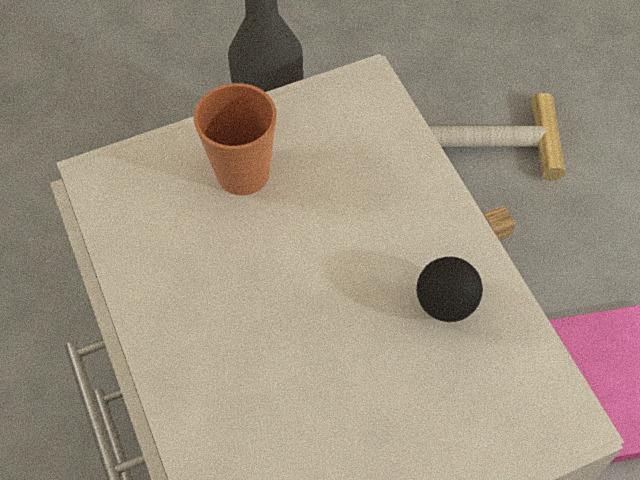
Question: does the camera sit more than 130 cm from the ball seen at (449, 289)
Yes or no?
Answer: no

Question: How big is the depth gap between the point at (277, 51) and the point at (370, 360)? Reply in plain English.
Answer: About 18.0 cm further away.

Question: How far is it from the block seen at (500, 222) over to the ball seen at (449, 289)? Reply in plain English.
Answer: The distance is about 34.1 cm.

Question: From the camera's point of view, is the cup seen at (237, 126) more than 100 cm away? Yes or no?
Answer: no

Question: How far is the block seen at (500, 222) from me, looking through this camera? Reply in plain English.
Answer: It's about 102.1 cm away.

